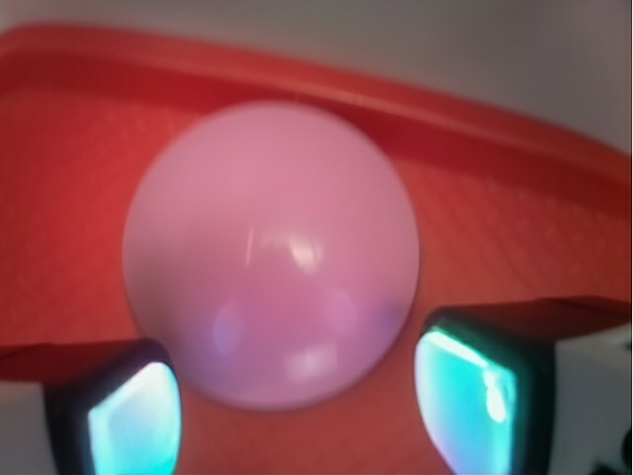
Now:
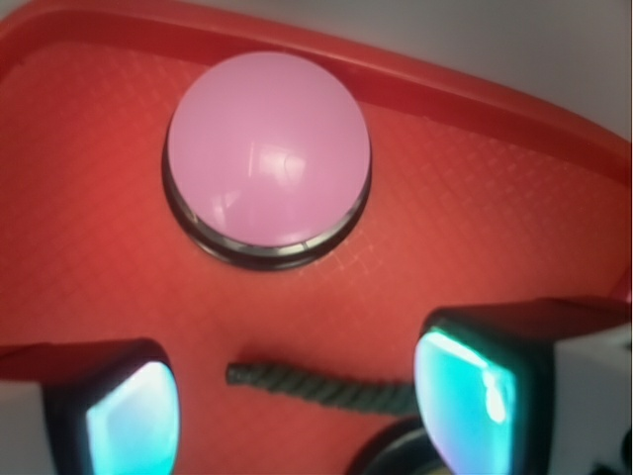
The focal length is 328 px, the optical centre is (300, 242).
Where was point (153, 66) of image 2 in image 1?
[130, 118]
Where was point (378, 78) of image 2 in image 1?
[417, 129]
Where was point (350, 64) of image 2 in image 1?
[380, 112]
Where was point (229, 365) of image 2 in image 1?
out of view
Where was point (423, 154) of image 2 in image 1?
[476, 225]
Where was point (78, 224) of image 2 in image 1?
[35, 318]
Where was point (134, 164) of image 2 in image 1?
[102, 244]
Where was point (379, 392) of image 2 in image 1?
out of view
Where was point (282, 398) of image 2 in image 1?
out of view
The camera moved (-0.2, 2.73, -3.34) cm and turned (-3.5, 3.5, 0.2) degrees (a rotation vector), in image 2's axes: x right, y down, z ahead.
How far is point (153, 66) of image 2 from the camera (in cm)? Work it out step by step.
Match in image 1: (130, 118)
Lens distortion: too large to triangulate
Depth by eye ~ 13.8 cm
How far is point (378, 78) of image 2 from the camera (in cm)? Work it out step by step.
Match in image 1: (417, 129)
Lens distortion: small
Corrected for the turn = (417, 129) rotated by (3.5, -3.5, -0.2) degrees = (397, 108)
Shift in y = 108 - 78 = 30 px
Pixels from centre = 108 - 242 = -134 px
Depth = (focal length * move down - pixels from centre * move ahead) / shift = (328 * 2.73 - (-134) * (-3.34)) / 30 = (895.44 - 447.56) / 30 = 447.88 / 30 = 14.9 cm
